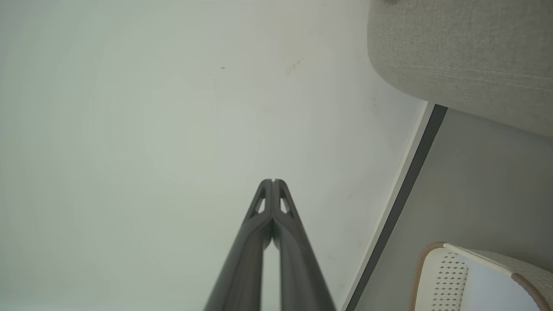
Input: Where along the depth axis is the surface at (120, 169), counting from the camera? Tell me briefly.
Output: The surface at (120, 169) sits 0.585 m from the camera.
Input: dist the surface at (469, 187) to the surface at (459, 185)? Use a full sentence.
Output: The segment joining the surface at (469, 187) and the surface at (459, 185) has a length of 0.027 m.
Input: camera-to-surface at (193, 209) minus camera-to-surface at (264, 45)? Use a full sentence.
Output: In this image, the surface at (193, 209) is behind the surface at (264, 45) by roughly 0.199 m.
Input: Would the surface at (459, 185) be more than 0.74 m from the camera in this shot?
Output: no
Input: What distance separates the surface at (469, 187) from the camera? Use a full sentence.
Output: By my estimate, the surface at (469, 187) is 0.483 m from the camera.
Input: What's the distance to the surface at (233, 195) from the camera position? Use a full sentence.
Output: The camera sees the surface at (233, 195) at a depth of 0.644 m.
